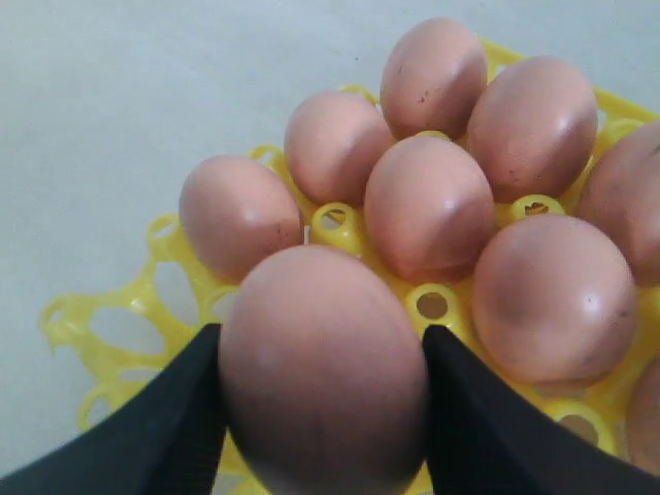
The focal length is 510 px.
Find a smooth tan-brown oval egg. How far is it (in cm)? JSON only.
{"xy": [322, 392], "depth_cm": 9.0}
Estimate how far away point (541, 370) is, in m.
0.134
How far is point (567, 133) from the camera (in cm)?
16.5
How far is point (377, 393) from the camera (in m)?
0.092
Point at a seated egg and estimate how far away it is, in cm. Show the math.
Position in the image: (428, 201)
Edges: (392, 267), (464, 152)
Apparent span = √((464 − 392)² + (267 − 152)²) = 136 px
Physical span ≈ 4.3 cm
Distance = focal length × physical span ÷ apparent span = 510 × 4.3 ÷ 136 = 16.1 cm
